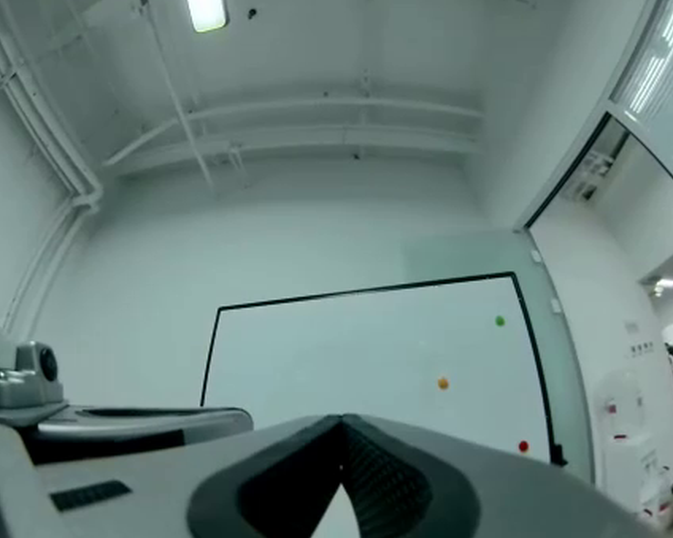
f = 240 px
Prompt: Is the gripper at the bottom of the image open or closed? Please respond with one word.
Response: Closed

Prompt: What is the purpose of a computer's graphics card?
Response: A graphics card processes and renders images for display on a screen.

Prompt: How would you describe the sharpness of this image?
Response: The image is somewhat soft, with little fine detail visible in the background.

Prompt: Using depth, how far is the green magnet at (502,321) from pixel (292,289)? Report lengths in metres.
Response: 1.20 m

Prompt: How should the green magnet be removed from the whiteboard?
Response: Grip its edges and pull gently

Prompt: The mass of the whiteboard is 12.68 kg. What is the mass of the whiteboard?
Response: 12.68 kg

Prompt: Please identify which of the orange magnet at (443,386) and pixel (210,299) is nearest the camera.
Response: the orange magnet at (443,386)

